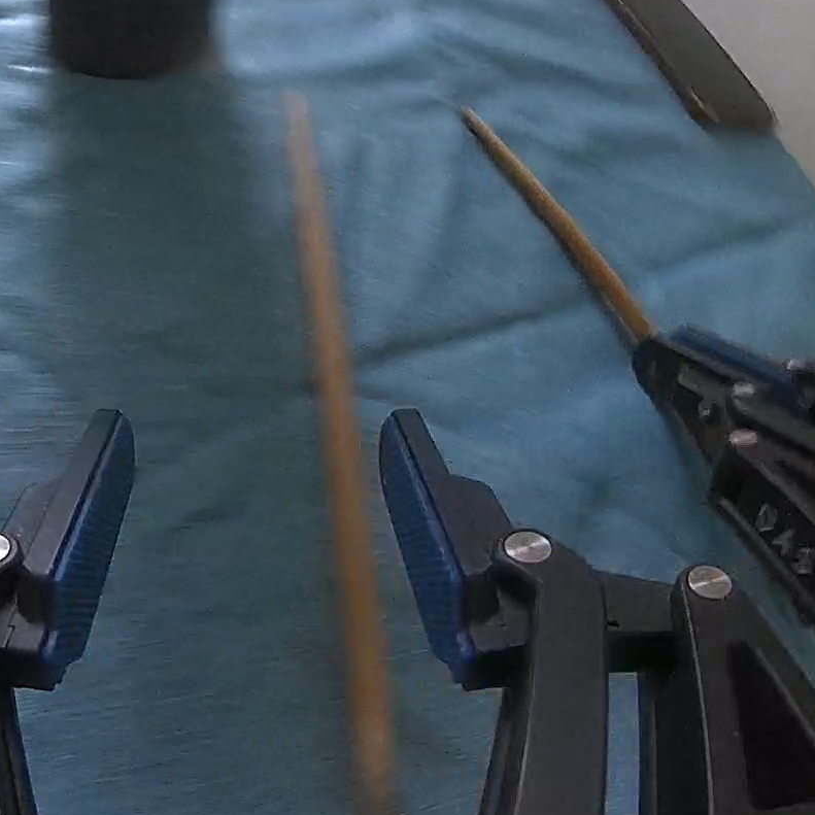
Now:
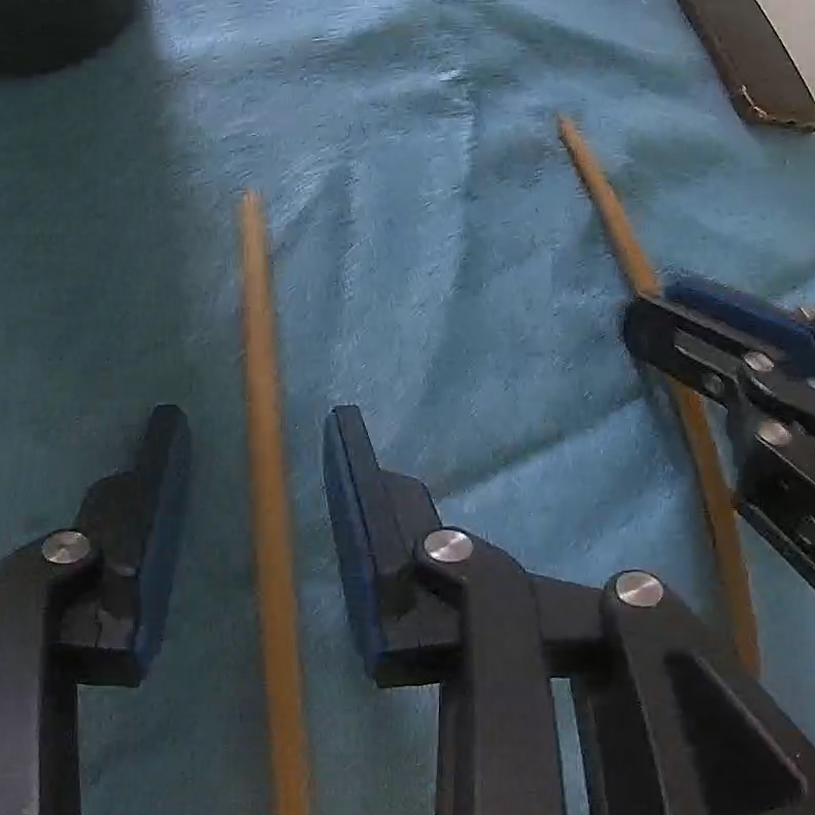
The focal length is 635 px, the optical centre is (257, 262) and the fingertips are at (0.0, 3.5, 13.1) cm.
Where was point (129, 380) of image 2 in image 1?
[211, 252]
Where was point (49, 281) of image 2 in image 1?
[155, 195]
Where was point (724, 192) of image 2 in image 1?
[680, 168]
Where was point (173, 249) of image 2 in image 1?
[239, 180]
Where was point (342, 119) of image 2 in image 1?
[361, 110]
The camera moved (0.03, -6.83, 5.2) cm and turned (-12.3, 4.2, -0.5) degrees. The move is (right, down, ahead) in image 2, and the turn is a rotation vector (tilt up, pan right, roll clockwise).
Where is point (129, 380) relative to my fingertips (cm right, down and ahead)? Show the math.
Match in image 1: (211, 252)
Lens distortion: small
Without the rotation = (211, 252) rotated by (12.3, -4.2, 0.5) degrees = (162, 112)
Disparity in y = 112 − 380 = -268 px
Pixels from centre = 112 − 262 = -150 px
Depth = (focal length × move down − pixels from centre × move ahead) / disparity = (635 × (-6.83) − (-150) × 5.2) / (-268) = (-4337.05 − (-780)) / (-268) = -3557.05 / (-268) = 13.3 cm
Right of the camera = (x − centre x) × depth / focal length = (129 − 257) × 13.3 / 635 = -2.7 cm
Down from the camera = (y − centre y) × depth / focal length = (380 − 262) × 13.3 / 635 = 2.5 cm
From the fingertips = (right, down, depth) − fingertips = (-2.7, 2.5, 13.3) − (0.0, 3.5, 13.1) = (-2.7, -1.0, 0.2) cm
Is that point where the fingertips would close? maybe
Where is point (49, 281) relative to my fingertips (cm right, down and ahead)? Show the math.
Match in image 1: (155, 195)
Lens distortion: small
Without the rotation = (155, 195) rotated by (12.3, -4.2, 0.5) degrees = (102, 48)
Disparity in y = 48 − 281 = -233 px
Pixels from centre = 48 − 262 = -214 px
Depth = (focal length × move down − pixels from centre × move ahead) / disparity = (635 × (-6.83) − (-214) × 5.2) / (-233) = (-4337.05 − (-1112.8)) / (-233) = -3224.25 / (-233) = 13.8 cm
Right of the camera = (x − centre x) × depth / focal length = (49 − 257) × 13.8 / 635 = -4.5 cm
Down from the camera = (y − centre y) × depth / focal length = (281 − 262) × 13.8 / 635 = 0.4 cm
From the fingertips = (right, down, depth) − fingertips = (-4.5, 0.4, 13.8) − (0.0, 3.5, 13.1) = (-4.5, -3.1, 0.7) cm
Is that point where the fingertips would close? no
